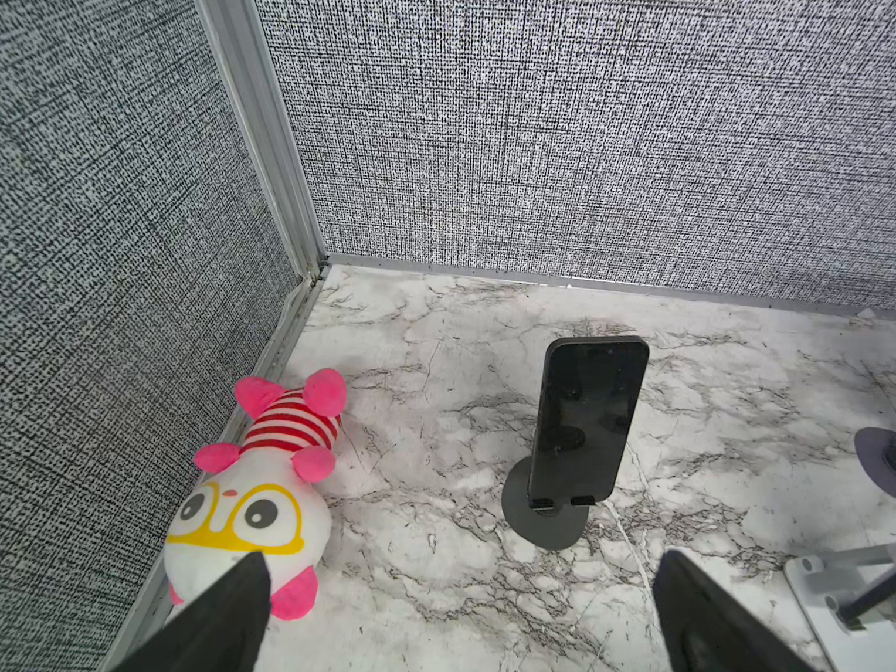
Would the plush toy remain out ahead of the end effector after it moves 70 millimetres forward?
yep
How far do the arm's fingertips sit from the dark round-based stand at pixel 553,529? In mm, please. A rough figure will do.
310 millimetres
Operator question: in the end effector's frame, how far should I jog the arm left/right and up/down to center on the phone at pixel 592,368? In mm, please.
95 millimetres right; 44 millimetres down
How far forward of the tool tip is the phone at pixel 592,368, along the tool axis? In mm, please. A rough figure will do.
174 millimetres
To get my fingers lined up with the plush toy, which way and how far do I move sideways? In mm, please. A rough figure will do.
152 millimetres left
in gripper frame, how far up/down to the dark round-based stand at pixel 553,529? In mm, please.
220 millimetres down
